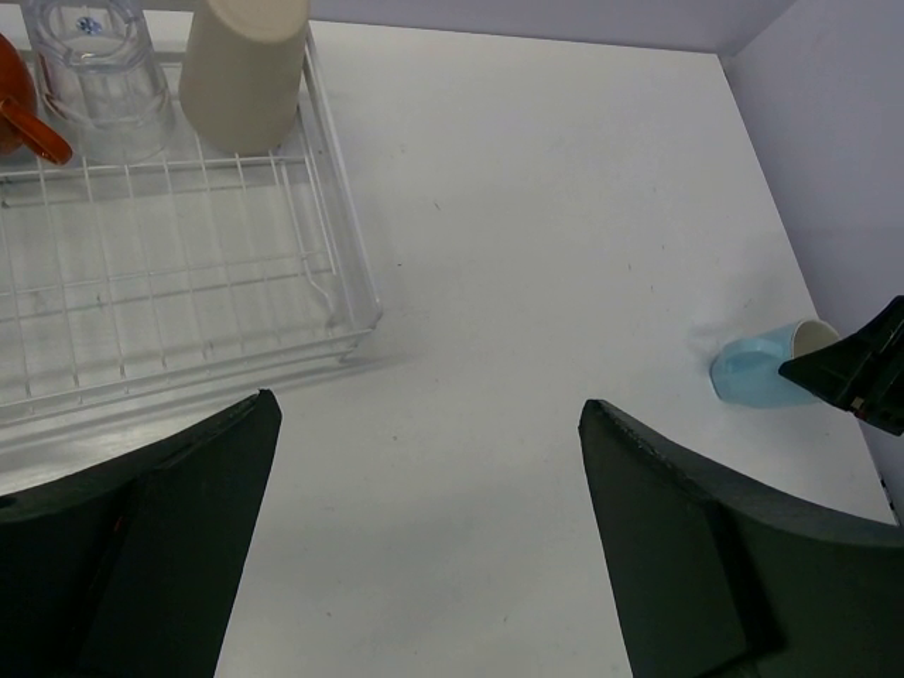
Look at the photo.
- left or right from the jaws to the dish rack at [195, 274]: Left.
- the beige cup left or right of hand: Left.
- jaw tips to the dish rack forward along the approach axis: 9.4 inches.
